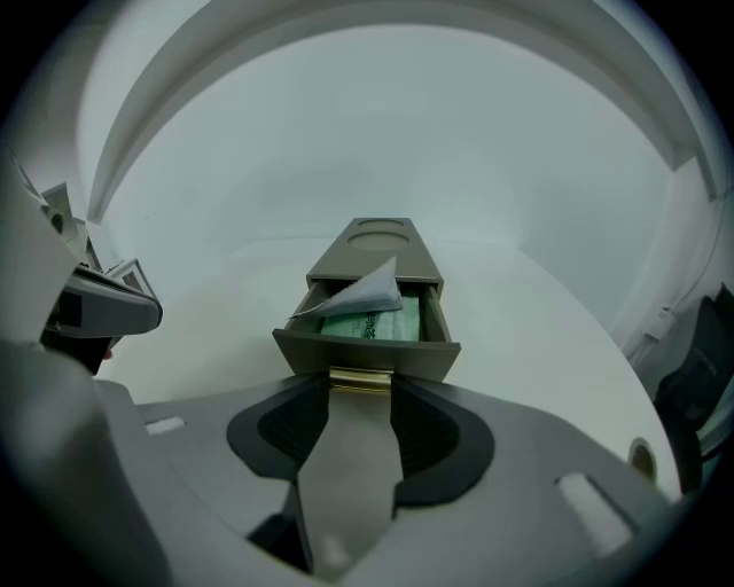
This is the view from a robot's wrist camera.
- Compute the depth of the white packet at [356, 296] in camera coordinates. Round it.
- Approx. 12 cm
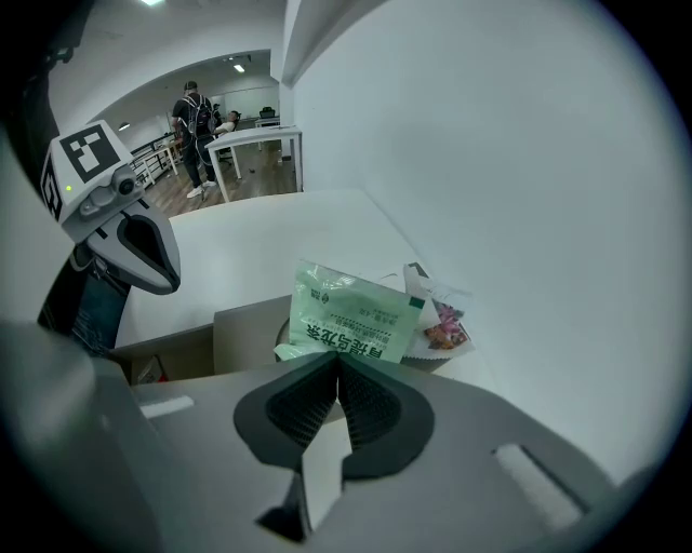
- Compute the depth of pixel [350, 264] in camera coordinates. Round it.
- Approx. 28 cm
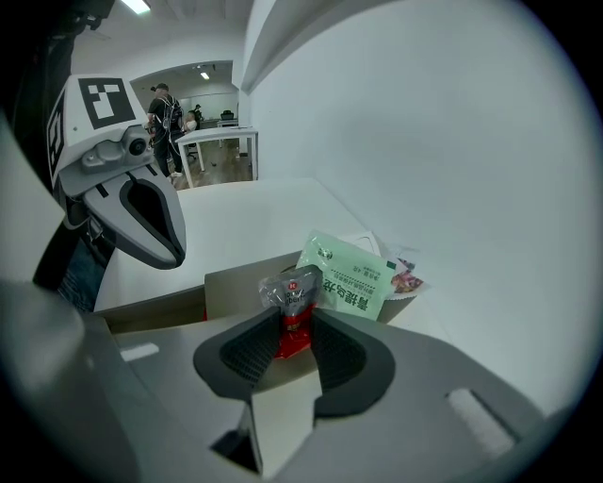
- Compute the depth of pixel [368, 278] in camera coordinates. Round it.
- Approx. 12 cm
